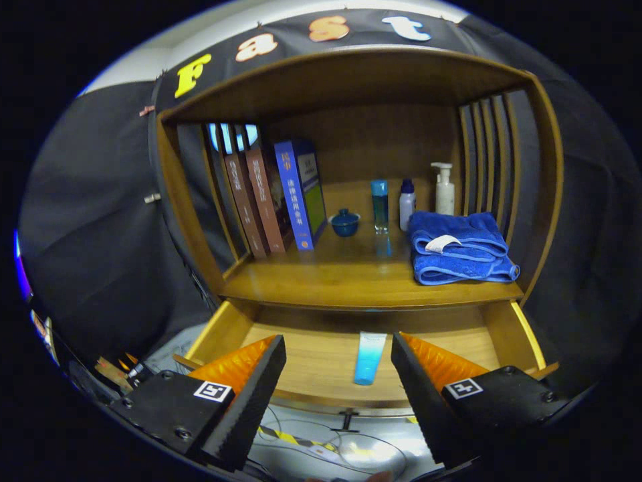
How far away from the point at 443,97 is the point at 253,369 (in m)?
0.590

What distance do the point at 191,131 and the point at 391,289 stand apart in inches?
50.18

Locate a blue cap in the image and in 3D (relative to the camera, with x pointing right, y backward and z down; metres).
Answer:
(407, 186), at (0.195, -0.459, -0.145)

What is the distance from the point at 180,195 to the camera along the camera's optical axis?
0.989ft

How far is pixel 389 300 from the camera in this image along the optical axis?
296mm

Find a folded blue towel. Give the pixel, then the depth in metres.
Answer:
[461, 249], 0.289 metres

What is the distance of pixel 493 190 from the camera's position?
0.322 meters

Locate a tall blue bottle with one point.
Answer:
(380,205)

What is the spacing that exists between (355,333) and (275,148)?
1.440 ft

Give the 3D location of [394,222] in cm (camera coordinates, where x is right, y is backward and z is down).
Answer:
(19.4, -55.8, -5.8)

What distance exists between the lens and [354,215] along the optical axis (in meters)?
0.519

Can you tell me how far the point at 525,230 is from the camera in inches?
8.63

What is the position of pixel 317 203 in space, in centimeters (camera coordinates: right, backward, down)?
(-1.0, -54.9, -11.0)

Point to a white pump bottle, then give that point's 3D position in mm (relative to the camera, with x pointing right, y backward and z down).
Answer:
(445, 189), at (275, -423, -136)

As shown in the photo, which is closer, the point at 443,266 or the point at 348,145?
the point at 443,266

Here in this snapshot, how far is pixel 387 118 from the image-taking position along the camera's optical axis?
46.3cm

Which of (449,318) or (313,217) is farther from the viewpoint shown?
(313,217)

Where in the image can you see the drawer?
(524, 335)

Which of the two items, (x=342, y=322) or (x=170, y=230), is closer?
(x=342, y=322)

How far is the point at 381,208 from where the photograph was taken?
1.581 ft

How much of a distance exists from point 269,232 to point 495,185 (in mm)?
499

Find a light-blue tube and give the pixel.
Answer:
(368, 358)

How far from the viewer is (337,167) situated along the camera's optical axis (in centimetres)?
56.4
